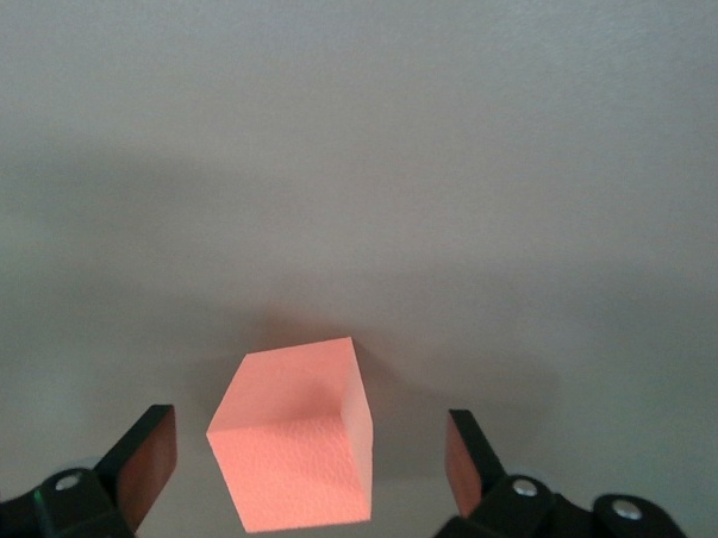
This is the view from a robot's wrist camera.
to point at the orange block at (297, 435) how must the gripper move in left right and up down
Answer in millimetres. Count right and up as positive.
[-6, -5]
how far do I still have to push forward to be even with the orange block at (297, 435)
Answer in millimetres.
7
